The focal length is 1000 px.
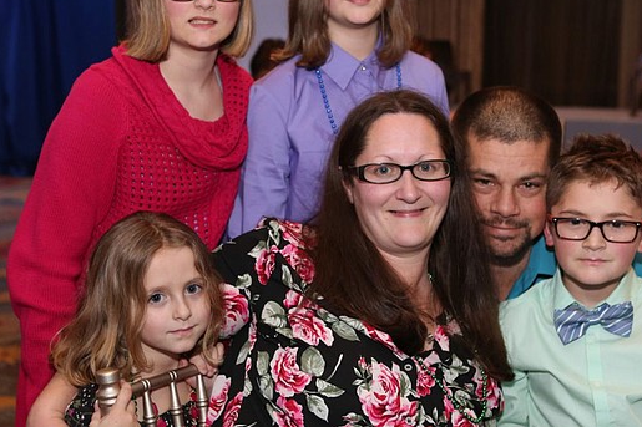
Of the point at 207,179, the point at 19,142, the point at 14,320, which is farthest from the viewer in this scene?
the point at 19,142

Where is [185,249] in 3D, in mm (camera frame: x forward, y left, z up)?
(1737, 234, -62)

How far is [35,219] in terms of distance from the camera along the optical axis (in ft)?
6.16

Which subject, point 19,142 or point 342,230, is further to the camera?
point 19,142

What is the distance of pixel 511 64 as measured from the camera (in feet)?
29.4

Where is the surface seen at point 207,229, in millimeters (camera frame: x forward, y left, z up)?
(2106, 237, -34)

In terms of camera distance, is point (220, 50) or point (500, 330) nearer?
point (500, 330)

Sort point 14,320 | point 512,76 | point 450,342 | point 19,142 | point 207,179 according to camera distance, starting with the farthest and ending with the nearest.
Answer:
point 19,142, point 512,76, point 14,320, point 207,179, point 450,342

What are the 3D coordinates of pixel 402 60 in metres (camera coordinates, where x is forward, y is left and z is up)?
(2.28, -0.19, 0.35)

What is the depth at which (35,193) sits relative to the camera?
190 centimetres

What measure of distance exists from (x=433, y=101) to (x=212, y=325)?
633 mm

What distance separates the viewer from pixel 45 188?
6.16 ft

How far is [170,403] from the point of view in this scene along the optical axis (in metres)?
1.79

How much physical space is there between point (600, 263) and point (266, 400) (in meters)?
0.62

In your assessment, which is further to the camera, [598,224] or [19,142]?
[19,142]

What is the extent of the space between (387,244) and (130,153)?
1.76 feet

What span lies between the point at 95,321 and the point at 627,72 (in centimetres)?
768

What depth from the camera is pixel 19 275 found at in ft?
6.16

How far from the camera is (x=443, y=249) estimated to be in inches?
72.8

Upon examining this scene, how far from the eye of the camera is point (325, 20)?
221 centimetres

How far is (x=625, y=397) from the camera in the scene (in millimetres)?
1681

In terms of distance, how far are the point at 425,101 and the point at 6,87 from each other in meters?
9.59

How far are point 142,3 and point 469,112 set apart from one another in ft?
2.37
